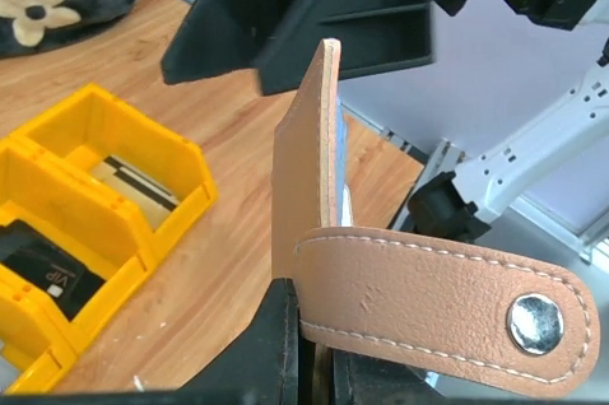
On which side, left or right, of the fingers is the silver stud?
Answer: Right.
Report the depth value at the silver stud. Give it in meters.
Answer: Roughly 0.08m.
